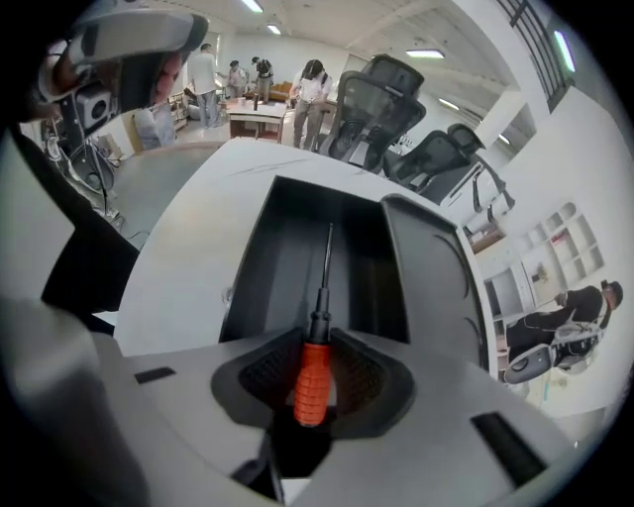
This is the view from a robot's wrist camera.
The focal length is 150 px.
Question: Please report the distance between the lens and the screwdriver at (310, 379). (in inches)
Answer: About 3.4 inches from the camera.

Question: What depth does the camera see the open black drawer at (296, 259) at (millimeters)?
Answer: 167 millimeters or so.

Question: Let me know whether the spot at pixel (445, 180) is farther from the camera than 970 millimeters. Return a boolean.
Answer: true

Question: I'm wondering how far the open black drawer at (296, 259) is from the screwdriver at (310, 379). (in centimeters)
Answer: It's about 11.7 centimeters.

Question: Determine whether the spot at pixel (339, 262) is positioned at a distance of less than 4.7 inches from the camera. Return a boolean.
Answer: false

